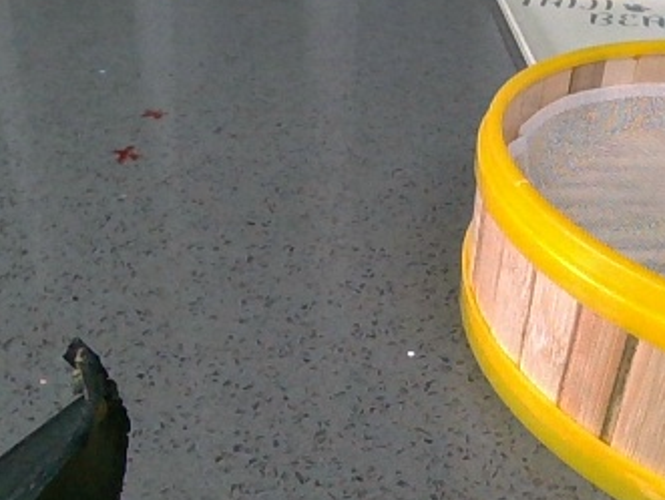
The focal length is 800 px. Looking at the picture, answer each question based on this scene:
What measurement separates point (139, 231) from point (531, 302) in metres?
0.17

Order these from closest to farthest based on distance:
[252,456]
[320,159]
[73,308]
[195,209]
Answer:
[252,456] < [73,308] < [195,209] < [320,159]

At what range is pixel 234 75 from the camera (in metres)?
0.47

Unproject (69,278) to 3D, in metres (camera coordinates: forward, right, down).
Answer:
(0.299, -0.096, 0.010)

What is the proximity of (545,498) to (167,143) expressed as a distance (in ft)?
0.84

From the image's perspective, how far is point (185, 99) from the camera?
44.2cm

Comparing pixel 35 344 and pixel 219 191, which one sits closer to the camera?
pixel 35 344

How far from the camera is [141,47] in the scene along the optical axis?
515 mm

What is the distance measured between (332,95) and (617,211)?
8.22 inches

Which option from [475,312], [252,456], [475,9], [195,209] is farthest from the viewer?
[475,9]

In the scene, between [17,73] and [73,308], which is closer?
[73,308]

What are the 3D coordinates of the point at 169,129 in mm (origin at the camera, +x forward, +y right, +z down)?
(409, -81, -61)

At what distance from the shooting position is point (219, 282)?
0.30 m

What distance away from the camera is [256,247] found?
31.6cm

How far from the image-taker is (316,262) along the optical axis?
0.31 meters

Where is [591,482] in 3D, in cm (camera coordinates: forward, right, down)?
(21.6, 7.1, 6.4)

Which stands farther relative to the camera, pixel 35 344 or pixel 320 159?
pixel 320 159

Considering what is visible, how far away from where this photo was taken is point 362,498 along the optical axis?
212 mm

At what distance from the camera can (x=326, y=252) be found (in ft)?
1.03

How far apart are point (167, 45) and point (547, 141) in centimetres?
29.8

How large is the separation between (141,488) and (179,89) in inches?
11.19

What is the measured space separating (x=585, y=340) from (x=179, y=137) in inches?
10.09

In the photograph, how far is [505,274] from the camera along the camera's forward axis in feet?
0.76
